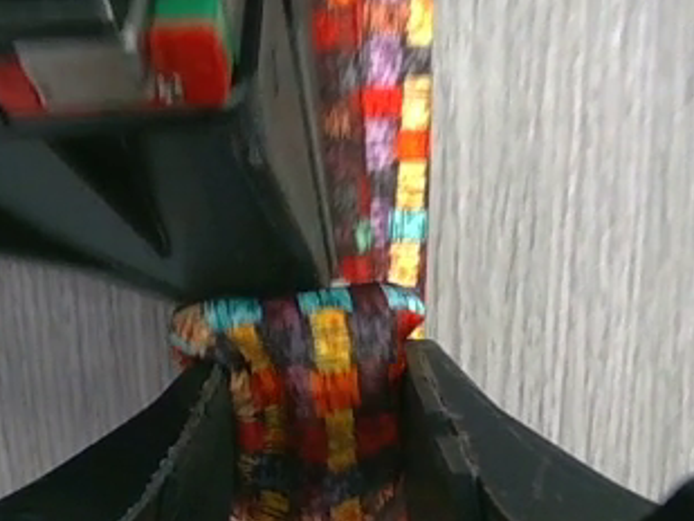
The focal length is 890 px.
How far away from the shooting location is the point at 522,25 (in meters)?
0.16

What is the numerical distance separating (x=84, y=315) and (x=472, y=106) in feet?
0.27

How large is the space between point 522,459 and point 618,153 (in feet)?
0.29

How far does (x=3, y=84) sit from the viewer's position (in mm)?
69

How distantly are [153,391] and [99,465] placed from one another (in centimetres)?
7.9

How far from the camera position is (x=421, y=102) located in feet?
0.48

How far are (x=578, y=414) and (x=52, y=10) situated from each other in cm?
14.3

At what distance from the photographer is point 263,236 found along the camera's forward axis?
0.396ft

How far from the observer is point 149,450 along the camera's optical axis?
0.09m

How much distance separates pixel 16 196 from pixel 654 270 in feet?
0.39

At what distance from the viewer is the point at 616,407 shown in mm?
179

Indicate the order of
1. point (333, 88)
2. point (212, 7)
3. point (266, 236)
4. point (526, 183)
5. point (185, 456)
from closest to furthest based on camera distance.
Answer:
1. point (212, 7)
2. point (185, 456)
3. point (266, 236)
4. point (333, 88)
5. point (526, 183)

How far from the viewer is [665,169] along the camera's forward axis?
0.546ft

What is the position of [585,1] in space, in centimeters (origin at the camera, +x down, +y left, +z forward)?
(-4.6, -4.3, 15.7)

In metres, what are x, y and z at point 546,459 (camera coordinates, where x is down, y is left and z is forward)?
(0.021, -0.021, 0.092)

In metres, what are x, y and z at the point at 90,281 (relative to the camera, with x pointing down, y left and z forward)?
(0.004, 0.047, 0.161)

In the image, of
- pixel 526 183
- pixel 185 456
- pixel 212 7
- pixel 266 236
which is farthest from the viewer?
pixel 526 183

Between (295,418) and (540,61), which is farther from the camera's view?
(540,61)

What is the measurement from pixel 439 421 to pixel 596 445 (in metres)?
0.09

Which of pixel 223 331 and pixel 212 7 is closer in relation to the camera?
pixel 212 7

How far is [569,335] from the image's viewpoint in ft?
0.57

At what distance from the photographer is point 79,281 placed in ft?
0.53

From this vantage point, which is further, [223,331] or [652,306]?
[652,306]
